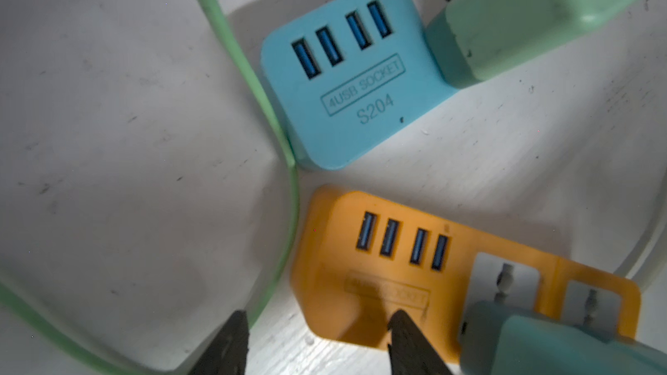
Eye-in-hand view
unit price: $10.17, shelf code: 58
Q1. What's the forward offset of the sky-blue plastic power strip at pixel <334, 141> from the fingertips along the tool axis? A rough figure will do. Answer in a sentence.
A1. The gripper's remaining advance to be level with the sky-blue plastic power strip at pixel <334, 141> is 3 cm.

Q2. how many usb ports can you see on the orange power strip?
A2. there are four usb ports on it.

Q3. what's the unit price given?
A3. $10.17

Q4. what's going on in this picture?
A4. a gripper is reaching over an orange power strip on a pale, scuffed surface, with a blue usb power strip and some green plastic pieces and cable around it.

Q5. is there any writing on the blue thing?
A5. yes, there is

